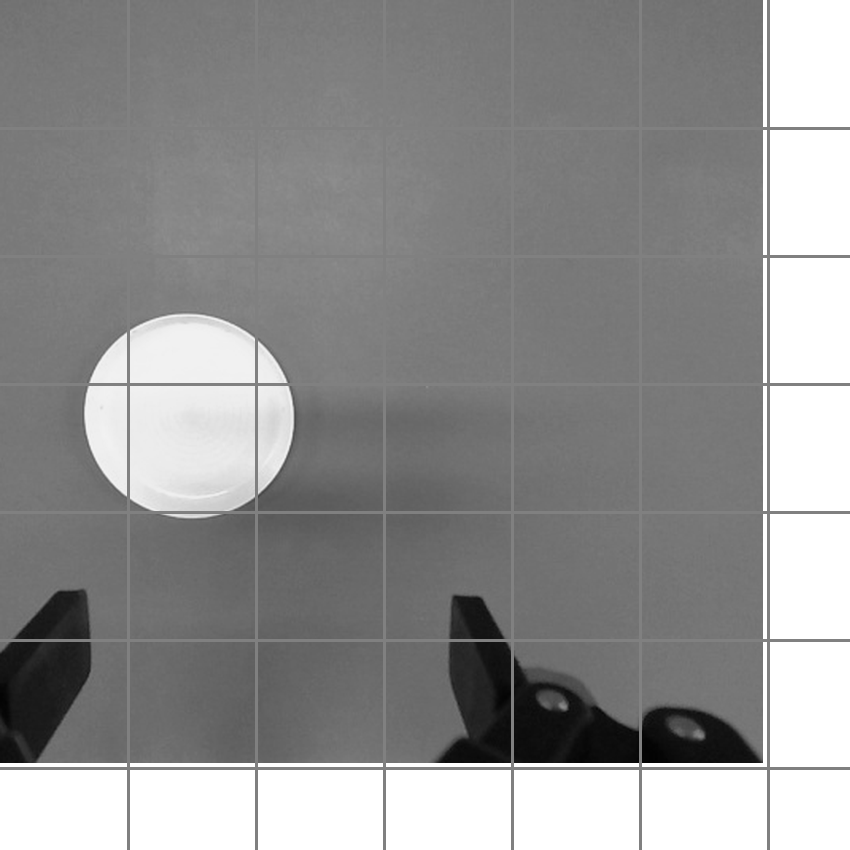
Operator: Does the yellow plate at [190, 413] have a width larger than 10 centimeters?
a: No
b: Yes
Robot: b
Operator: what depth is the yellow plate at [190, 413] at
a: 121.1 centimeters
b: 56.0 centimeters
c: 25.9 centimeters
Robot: b
